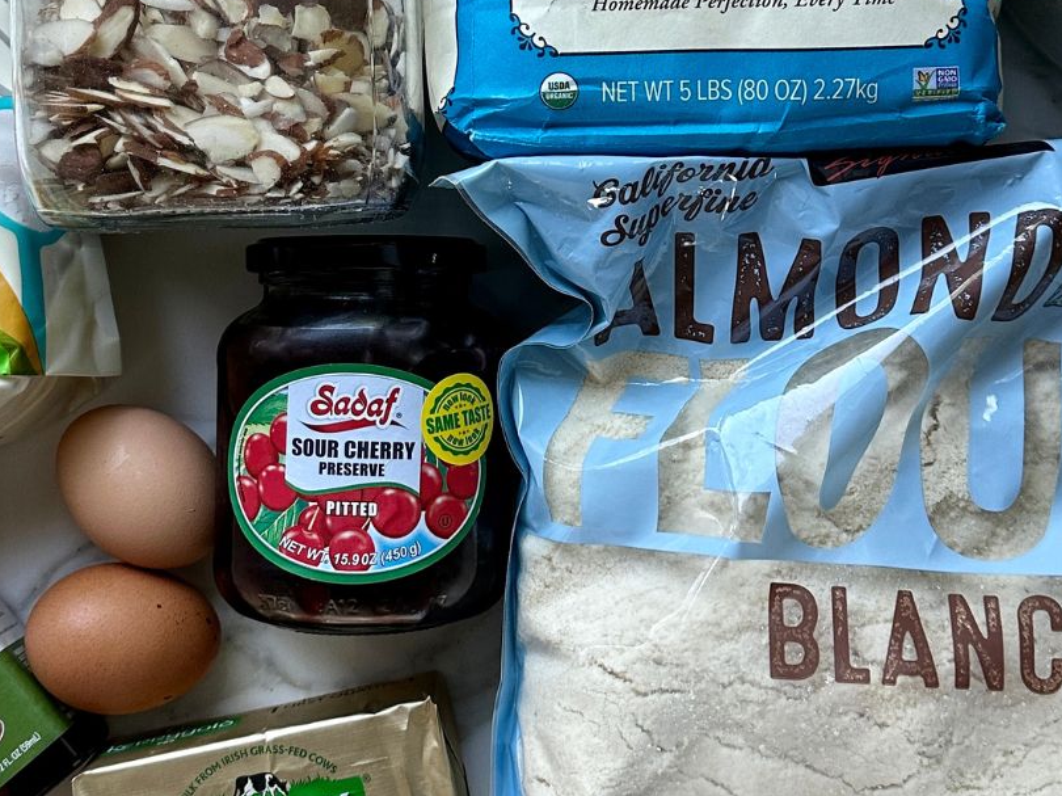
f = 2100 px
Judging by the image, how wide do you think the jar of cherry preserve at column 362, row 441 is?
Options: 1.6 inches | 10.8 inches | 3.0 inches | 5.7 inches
3.0 inches
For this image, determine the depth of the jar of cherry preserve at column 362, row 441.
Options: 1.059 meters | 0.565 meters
0.565 meters
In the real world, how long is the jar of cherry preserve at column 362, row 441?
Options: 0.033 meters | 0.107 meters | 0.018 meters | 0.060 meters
0.107 meters
